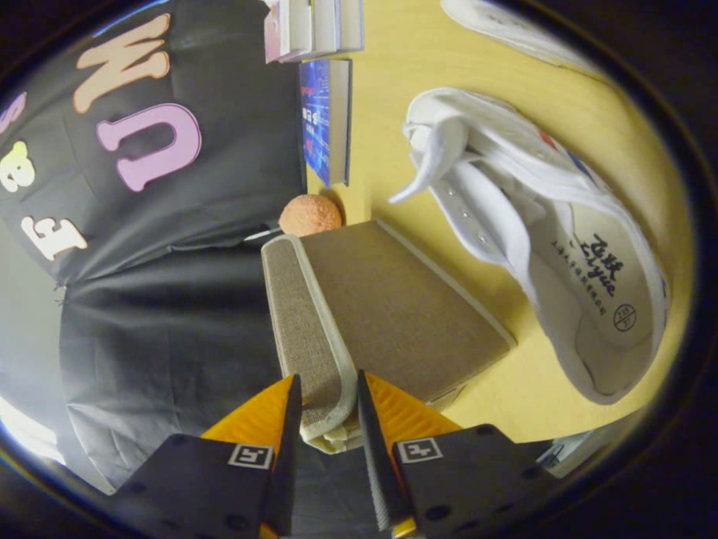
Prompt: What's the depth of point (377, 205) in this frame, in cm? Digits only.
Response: 37.3

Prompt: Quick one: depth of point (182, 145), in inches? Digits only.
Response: 21.3

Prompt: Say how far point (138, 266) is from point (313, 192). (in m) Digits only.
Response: 0.762

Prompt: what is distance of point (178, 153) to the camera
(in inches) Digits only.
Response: 21.9

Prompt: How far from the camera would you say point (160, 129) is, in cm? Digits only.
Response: 45.4

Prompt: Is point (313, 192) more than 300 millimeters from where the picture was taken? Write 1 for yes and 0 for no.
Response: 1

